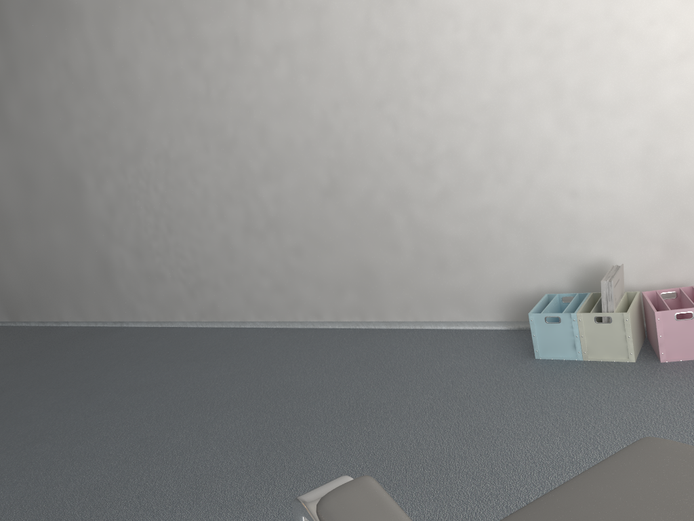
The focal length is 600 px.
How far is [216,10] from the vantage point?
3.27 meters

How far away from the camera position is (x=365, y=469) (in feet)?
6.21

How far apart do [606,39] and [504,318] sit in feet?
4.14

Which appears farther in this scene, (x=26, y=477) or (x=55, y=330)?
(x=55, y=330)

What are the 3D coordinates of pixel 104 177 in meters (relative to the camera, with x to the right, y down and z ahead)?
(-1.72, -0.59, 4.25)

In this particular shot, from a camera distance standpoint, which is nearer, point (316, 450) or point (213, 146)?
point (316, 450)

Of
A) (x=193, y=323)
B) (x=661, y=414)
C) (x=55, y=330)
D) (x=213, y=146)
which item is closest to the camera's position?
(x=661, y=414)

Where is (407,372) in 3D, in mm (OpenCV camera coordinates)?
(259, 478, 2562)

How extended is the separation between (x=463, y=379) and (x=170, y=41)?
8.45 ft

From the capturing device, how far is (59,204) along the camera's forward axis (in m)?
4.65

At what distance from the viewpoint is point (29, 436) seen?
2.78 meters

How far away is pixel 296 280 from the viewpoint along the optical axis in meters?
3.50

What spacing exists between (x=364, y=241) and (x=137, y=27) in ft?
6.40

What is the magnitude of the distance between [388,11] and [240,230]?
1.55m

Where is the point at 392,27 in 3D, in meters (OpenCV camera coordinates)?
(0.21, -1.06, 2.73)

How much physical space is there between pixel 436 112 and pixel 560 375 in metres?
1.26

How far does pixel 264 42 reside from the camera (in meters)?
3.15

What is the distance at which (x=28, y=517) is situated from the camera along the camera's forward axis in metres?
2.05

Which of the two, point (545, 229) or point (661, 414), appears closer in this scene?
point (661, 414)

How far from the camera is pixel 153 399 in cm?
290

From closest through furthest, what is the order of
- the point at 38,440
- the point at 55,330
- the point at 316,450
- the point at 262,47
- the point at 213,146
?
1. the point at 316,450
2. the point at 38,440
3. the point at 262,47
4. the point at 213,146
5. the point at 55,330

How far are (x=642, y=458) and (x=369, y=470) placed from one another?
1.23 meters

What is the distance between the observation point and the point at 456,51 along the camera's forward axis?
260cm
